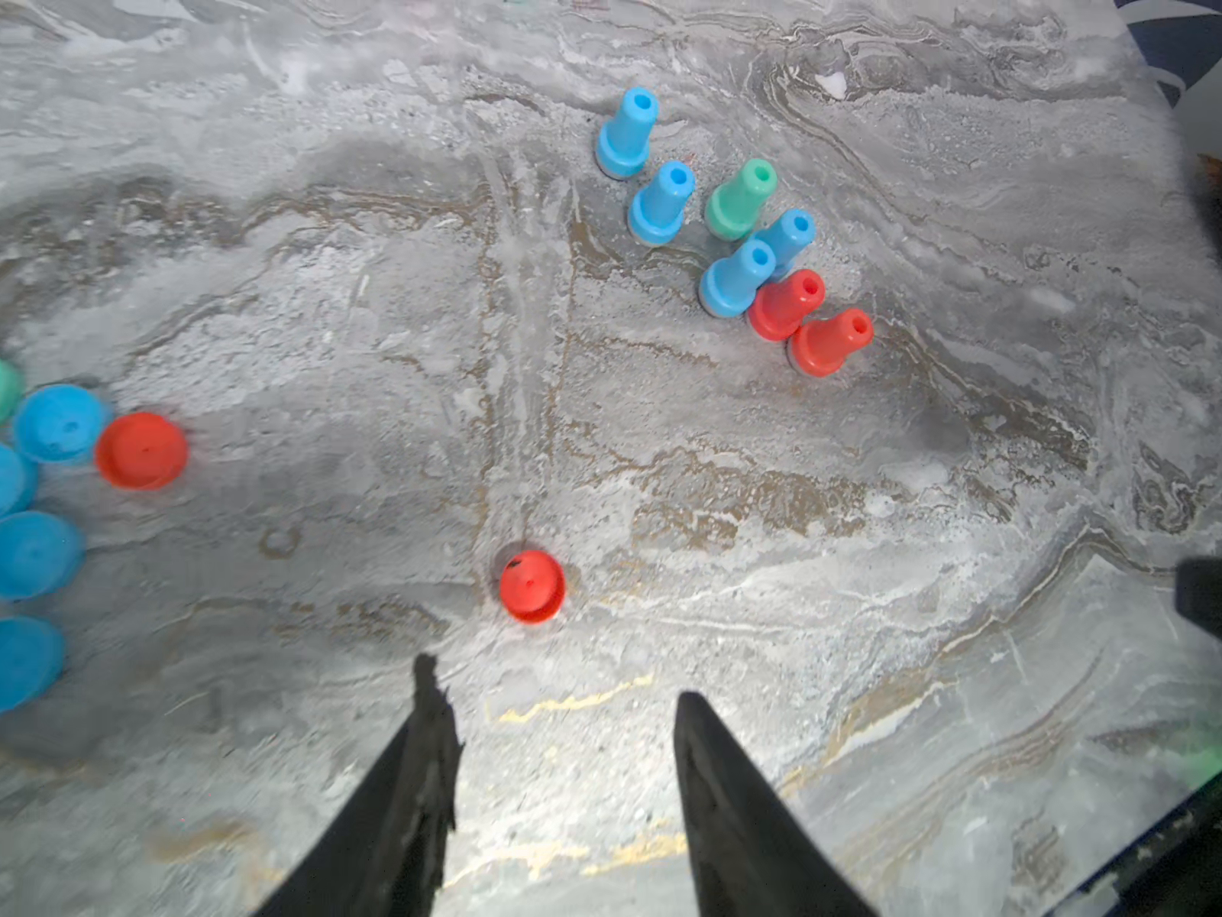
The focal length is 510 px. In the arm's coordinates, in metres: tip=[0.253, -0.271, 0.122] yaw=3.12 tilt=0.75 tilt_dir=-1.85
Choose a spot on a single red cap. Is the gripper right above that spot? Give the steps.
Single red cap: at (532, 585)
Going straight down, the gripper lands at: (498, 645)
Gap right in the picture ≈ 0.013 m
Gap up in the picture ≈ 0.021 m
Picture right, in the arm's axes = (cos(yaw), sin(yaw)) = (cos(3.12), sin(3.12)) = (-1.000, 0.022)
Picture up, in the arm's axes = (-sin(yaw), cos(yaw)) = (-0.022, -1.000)
Move = gap right × picture right + gap up × picture up = 0.013 × (-1.000, 0.022) + 0.021 × (-0.022, -1.000) = (-0.013, -0.021) m
New position = tip + move = (0.253, -0.271) + (-0.013, -0.021) = (0.240, -0.292) m
Length of the move = √((-0.013)² + (-0.021)²) = 0.025 m
Lined up (within 0.02 m)? 0.025 ≥ 0.02, so no
